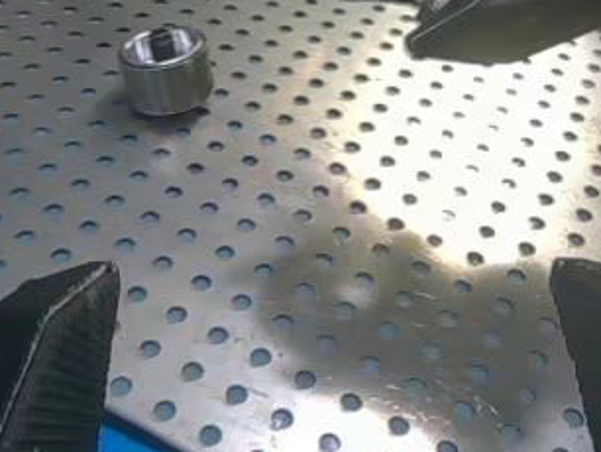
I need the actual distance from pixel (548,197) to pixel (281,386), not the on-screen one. Approximately 14.0 centimetres.
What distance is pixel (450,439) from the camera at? 22.4 centimetres.
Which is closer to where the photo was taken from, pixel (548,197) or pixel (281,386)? Pixel (281,386) is closest.
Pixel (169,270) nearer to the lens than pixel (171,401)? No.
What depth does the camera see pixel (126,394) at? Its depth is about 22.0 centimetres.
